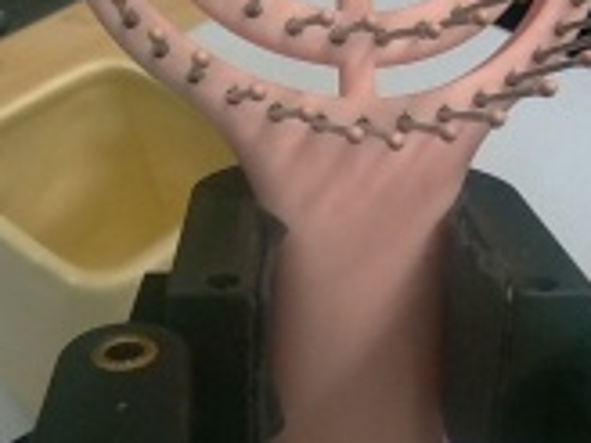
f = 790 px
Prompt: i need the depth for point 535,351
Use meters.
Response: about 0.07 meters

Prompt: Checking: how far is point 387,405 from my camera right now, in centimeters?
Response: about 9 centimeters

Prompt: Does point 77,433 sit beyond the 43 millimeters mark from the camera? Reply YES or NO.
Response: YES

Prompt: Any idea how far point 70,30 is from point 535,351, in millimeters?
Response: about 479 millimeters

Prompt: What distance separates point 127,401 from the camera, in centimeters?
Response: about 6 centimeters

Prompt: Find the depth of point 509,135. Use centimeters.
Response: about 44 centimeters

